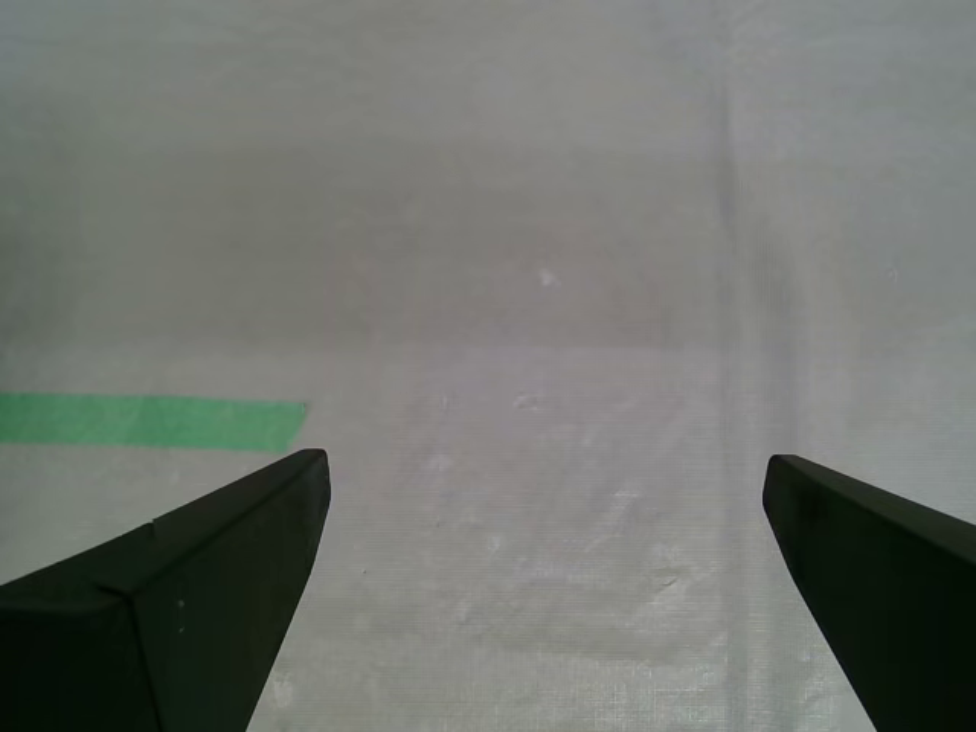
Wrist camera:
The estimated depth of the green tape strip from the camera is 22 centimetres.
